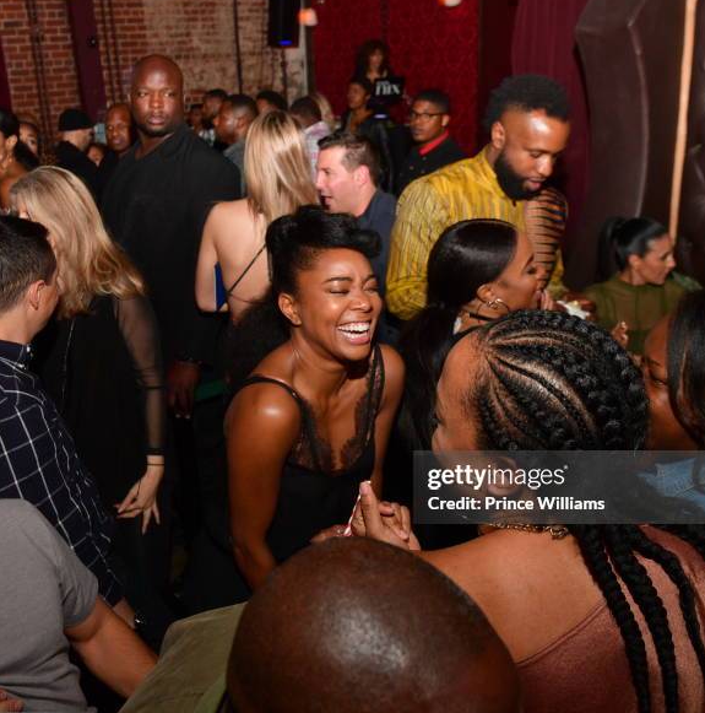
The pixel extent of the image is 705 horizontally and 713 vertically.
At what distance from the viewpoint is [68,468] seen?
5.46ft

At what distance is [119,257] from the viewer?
2.23m

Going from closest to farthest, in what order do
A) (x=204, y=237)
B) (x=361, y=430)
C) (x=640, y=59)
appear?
1. (x=361, y=430)
2. (x=204, y=237)
3. (x=640, y=59)

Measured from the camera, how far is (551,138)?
2.72 metres

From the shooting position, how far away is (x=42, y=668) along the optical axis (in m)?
1.24

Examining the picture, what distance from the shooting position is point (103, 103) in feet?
27.0

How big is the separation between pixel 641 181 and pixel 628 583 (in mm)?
3110

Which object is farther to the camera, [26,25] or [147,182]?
[26,25]

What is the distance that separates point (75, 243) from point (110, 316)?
22 centimetres

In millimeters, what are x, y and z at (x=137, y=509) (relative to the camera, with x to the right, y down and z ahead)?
(-629, 450, 2282)

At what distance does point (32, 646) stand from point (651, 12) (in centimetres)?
352

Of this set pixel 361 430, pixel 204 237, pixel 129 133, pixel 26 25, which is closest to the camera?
pixel 361 430

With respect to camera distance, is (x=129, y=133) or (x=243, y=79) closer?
(x=129, y=133)

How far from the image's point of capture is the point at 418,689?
2.05 feet

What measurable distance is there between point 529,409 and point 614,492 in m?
0.17

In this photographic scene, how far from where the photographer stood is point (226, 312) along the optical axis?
296 centimetres

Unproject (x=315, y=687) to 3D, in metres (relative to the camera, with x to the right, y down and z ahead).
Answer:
(-0.03, 0.26, 0.62)

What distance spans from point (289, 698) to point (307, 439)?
1133mm

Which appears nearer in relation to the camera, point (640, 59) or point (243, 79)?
point (640, 59)

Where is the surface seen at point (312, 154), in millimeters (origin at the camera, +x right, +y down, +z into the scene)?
(-236, -1179, 4551)

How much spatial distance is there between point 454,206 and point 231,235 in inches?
31.4

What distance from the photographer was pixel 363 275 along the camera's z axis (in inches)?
71.1

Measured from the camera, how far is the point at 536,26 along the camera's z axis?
15.1 feet
